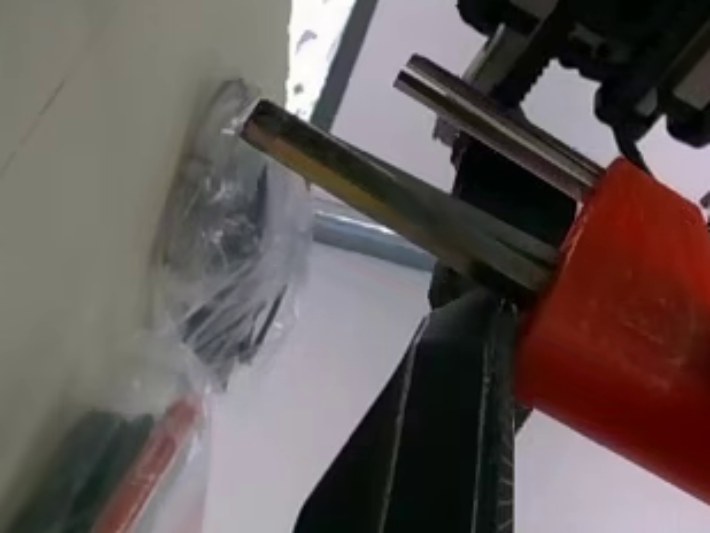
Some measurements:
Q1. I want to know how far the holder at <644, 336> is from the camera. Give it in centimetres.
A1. Roughly 9.4 centimetres.

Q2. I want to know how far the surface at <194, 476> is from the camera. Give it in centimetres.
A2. Roughly 45.1 centimetres.

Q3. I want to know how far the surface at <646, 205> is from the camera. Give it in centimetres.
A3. Roughly 10.9 centimetres.

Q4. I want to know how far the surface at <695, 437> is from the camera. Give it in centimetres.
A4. Roughly 8.8 centimetres.

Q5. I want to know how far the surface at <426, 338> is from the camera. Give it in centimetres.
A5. Roughly 8.6 centimetres.

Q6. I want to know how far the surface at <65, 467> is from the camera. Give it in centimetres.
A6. Roughly 47.2 centimetres.

